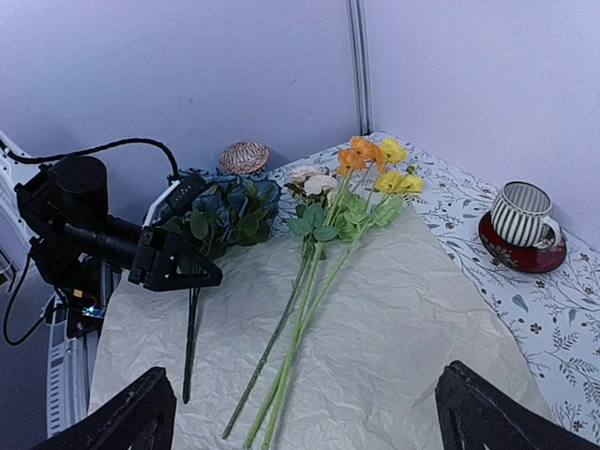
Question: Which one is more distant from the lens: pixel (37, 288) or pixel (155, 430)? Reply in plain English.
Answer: Between pixel (37, 288) and pixel (155, 430), the one lying at greater depth is pixel (37, 288).

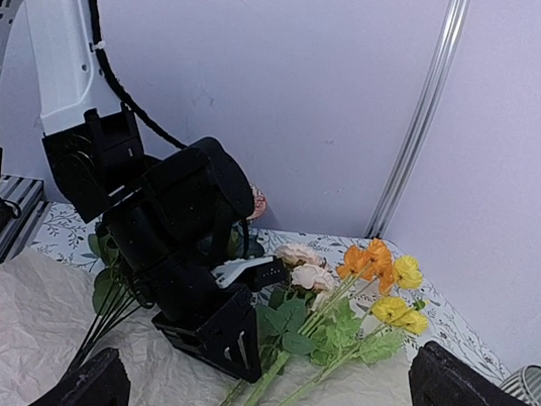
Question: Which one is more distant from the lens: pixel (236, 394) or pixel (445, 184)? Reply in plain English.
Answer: Between pixel (236, 394) and pixel (445, 184), the one lying at greater depth is pixel (445, 184).

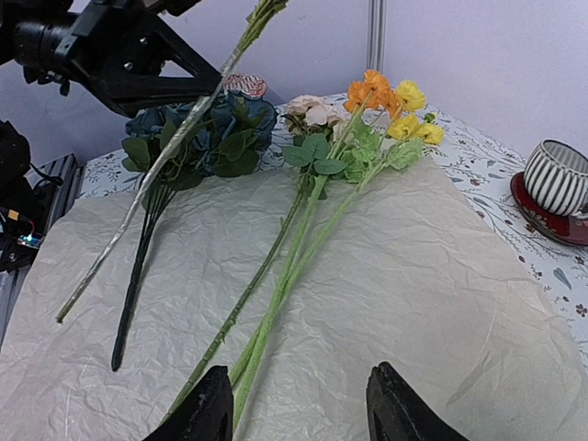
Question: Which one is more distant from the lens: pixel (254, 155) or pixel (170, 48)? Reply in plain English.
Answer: Between pixel (254, 155) and pixel (170, 48), the one lying at greater depth is pixel (254, 155).

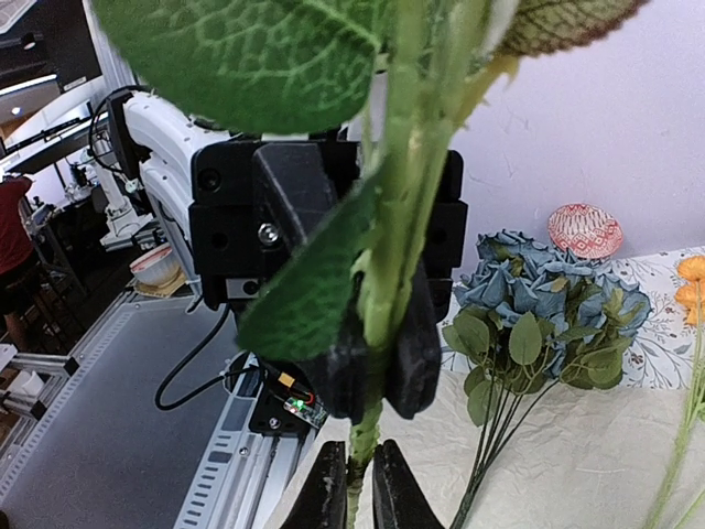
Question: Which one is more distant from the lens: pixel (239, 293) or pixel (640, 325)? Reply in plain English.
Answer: Between pixel (239, 293) and pixel (640, 325), the one lying at greater depth is pixel (640, 325).

